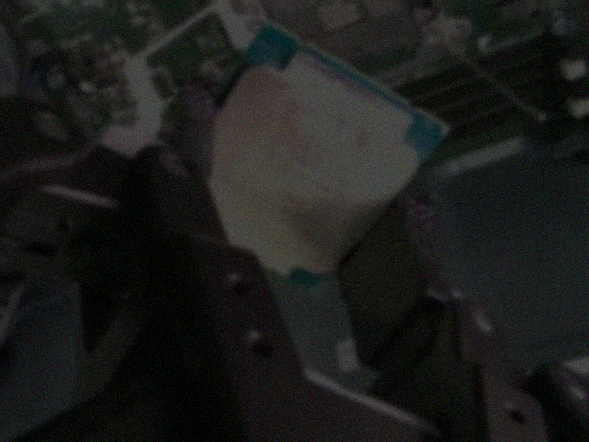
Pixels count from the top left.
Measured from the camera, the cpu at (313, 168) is 144 millimeters away.
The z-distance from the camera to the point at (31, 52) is 309 millimeters.
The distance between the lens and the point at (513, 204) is 311 millimeters.
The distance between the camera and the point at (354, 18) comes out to 305 millimeters.
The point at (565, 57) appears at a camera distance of 307 millimeters.
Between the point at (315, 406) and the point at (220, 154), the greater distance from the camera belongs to the point at (220, 154).
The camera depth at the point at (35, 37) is 305 millimeters.
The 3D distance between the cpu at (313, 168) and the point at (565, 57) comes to 207 millimeters.
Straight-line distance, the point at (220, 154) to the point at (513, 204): 203 millimeters.
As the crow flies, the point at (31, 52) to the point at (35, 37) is 8 millimeters.
